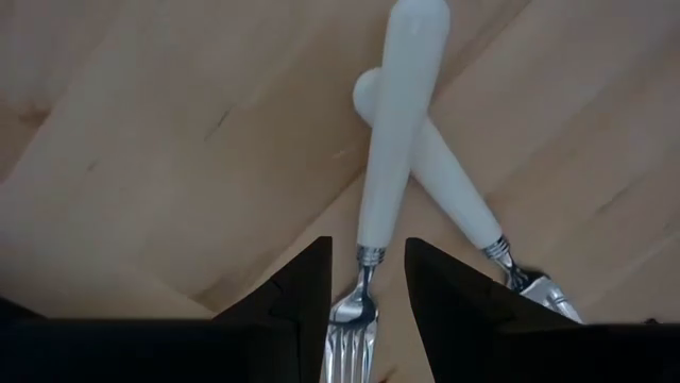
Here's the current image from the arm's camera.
distance from the spot at pixel (352, 262) to the spot at pixel (572, 272) (cm): 11.5
sensor-to-spot at pixel (651, 65) distance (cm): 13.5
more distant of the spot at pixel (601, 284) / the spot at pixel (211, 235): spot at pixel (601, 284)
the spot at pixel (483, 59) vs the spot at pixel (510, 249) farther: spot at pixel (510, 249)
depth to the spot at pixel (572, 272) (cm): 17.3
the spot at pixel (352, 262) depth (from camera) (cm): 15.1
